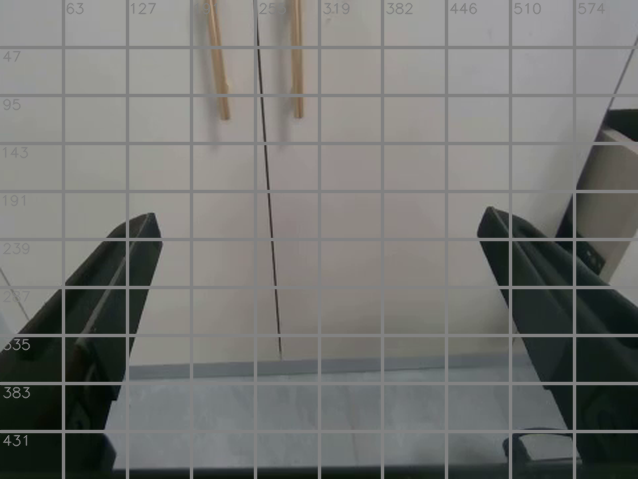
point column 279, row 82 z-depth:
464 mm
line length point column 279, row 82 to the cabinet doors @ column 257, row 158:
95 mm
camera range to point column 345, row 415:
805 mm
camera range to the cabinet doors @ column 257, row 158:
515 mm
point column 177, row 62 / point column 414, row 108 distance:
263 mm
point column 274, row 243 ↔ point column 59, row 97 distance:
307 mm
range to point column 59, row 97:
449 mm
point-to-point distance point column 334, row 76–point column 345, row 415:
607 mm
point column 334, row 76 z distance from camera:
467 mm
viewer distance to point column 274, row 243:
595 mm
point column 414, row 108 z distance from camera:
499 mm
